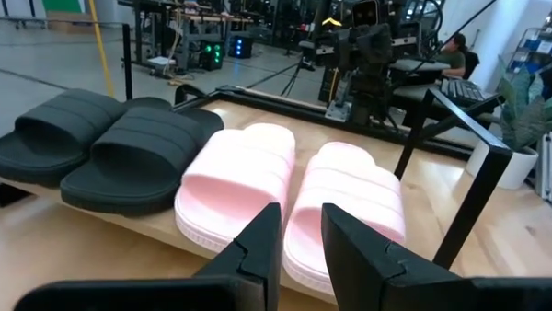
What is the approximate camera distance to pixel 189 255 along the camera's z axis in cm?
28.3

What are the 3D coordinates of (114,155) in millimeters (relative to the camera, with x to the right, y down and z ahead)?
(-156, 0, 285)

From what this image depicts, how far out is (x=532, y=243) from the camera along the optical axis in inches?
16.02

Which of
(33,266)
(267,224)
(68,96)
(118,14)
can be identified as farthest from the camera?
(118,14)

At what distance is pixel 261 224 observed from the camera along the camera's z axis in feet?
0.28

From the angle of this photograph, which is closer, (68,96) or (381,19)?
(68,96)

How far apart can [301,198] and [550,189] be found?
0.55 meters

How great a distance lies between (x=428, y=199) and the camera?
0.48 metres

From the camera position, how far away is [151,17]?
3.45 metres

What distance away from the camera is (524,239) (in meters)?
0.41

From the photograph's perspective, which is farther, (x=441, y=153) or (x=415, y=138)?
(x=441, y=153)

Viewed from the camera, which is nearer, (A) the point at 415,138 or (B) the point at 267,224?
(B) the point at 267,224

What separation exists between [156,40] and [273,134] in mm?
3762

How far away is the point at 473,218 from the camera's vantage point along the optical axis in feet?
0.56

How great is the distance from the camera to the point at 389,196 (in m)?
0.27

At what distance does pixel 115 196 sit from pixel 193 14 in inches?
144.88

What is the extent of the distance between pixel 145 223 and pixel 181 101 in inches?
19.03

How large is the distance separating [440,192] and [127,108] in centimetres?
50.6

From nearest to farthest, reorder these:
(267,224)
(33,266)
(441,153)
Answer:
(267,224), (33,266), (441,153)

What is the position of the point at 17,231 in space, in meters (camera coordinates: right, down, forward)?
(-0.241, 0.071, 0.271)

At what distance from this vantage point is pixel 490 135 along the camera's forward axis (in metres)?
0.18

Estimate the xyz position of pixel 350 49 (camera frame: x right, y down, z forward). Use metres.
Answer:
(0.133, -0.191, 0.538)

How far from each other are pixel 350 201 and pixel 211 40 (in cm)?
373.9
